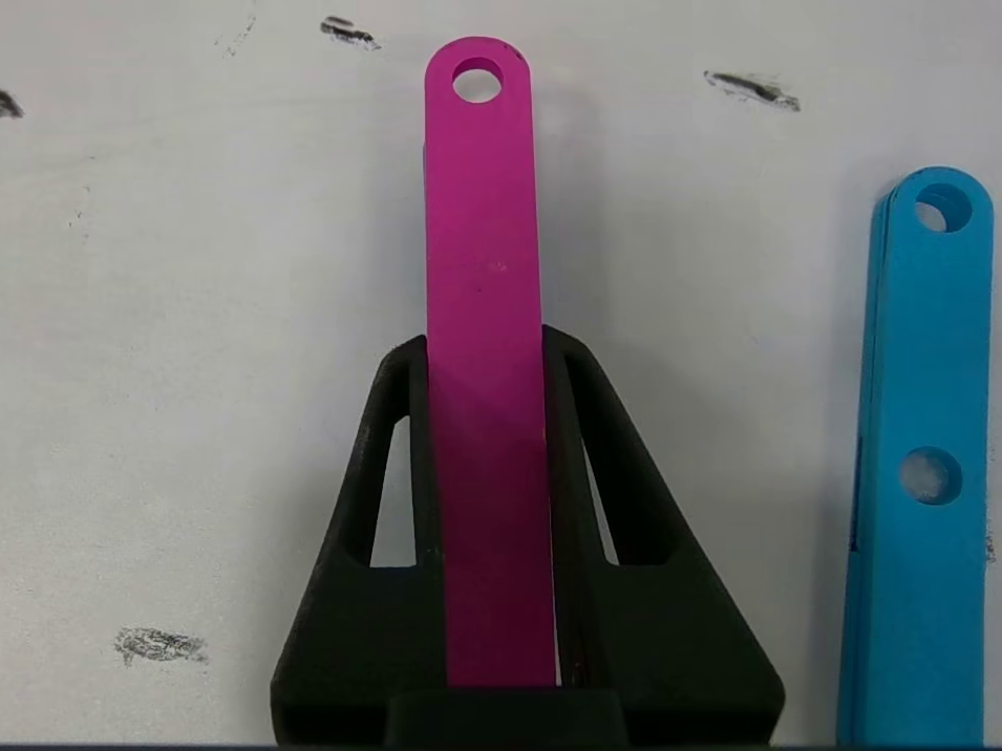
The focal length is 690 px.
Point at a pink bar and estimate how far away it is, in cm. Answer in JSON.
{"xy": [483, 345], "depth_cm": 12.2}
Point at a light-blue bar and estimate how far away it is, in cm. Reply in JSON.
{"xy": [921, 460], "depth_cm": 12.1}
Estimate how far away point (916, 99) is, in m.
0.140
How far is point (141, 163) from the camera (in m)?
0.153
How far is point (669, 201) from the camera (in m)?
0.140
